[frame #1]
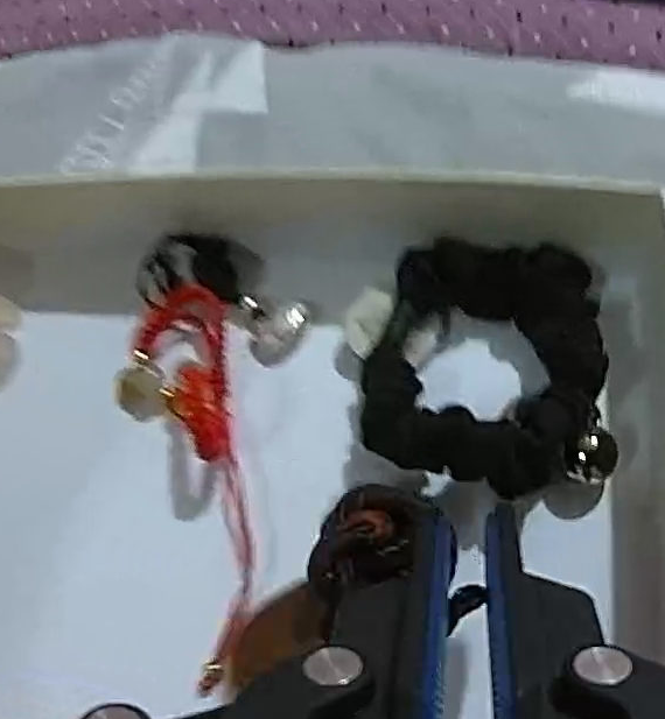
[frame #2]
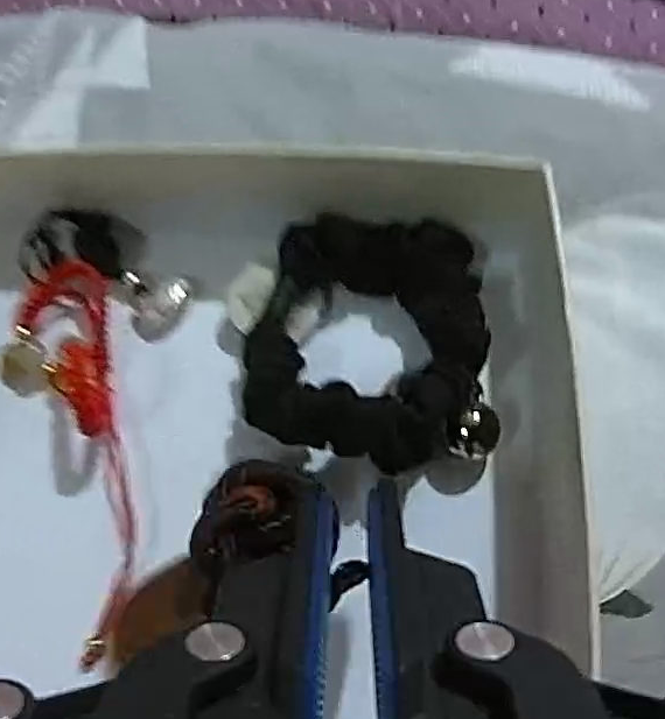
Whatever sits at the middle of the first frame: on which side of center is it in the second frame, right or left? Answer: Left
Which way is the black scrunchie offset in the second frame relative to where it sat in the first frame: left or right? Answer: Left
